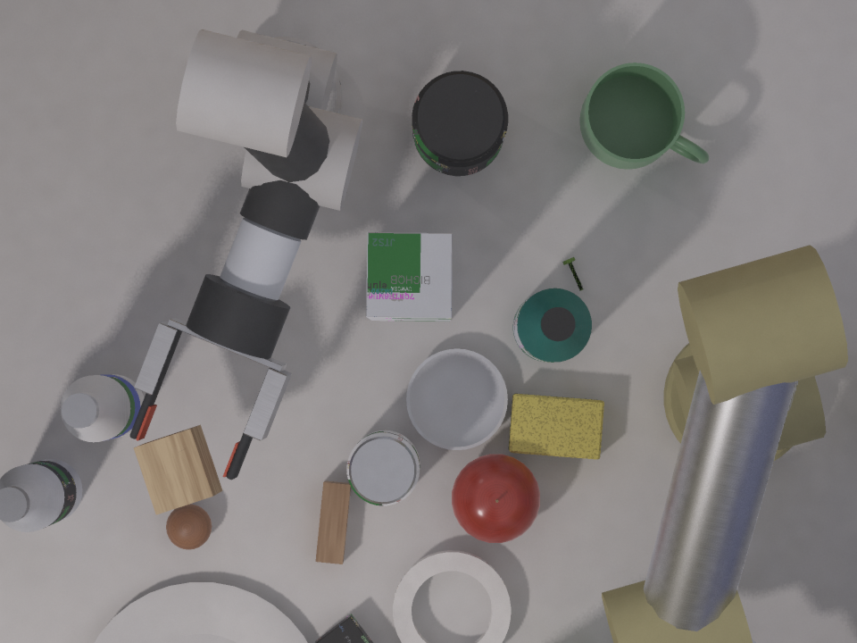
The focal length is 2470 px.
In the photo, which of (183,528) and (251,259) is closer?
(251,259)

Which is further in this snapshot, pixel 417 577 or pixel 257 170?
pixel 417 577

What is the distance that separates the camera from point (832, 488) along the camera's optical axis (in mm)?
2344

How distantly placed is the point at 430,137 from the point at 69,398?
0.40 meters

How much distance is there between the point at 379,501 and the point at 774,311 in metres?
0.45

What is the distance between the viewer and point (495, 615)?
7.606 feet

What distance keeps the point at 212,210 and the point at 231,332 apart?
0.23 meters

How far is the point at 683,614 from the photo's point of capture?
2.12 metres

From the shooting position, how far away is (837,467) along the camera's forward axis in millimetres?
2344

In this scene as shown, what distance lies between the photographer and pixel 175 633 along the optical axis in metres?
2.34

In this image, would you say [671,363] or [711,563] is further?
[671,363]

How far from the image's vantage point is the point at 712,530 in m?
2.08

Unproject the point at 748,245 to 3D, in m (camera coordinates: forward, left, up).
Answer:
(2.348, -0.304, 0.073)

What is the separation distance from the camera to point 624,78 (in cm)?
234.6

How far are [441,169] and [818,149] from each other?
0.36 metres

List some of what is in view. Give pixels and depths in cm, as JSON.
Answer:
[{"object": "jar", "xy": [383, 468], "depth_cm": 222.9}, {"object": "bowl", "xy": [456, 399], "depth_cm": 234.2}]

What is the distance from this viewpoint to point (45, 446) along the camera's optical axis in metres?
2.35

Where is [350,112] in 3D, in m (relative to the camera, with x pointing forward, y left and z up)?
(2.350, 0.074, 0.198)
